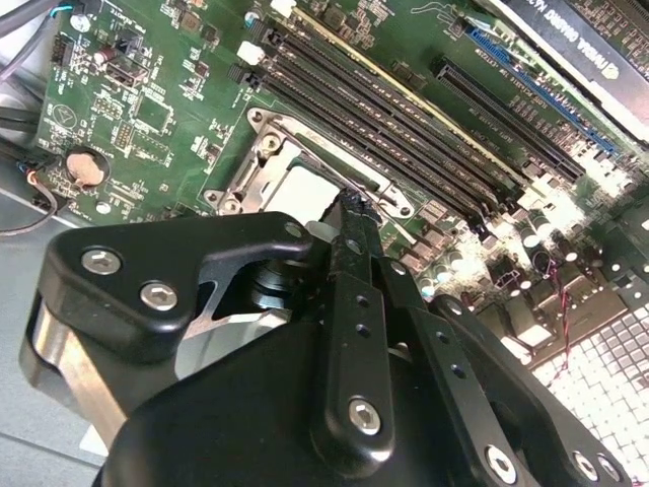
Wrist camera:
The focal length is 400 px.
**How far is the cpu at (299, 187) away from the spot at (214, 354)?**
Just about 109 mm.

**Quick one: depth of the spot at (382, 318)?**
Looks like 89 mm.

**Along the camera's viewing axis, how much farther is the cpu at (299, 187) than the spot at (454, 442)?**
Around 145 mm, I think.

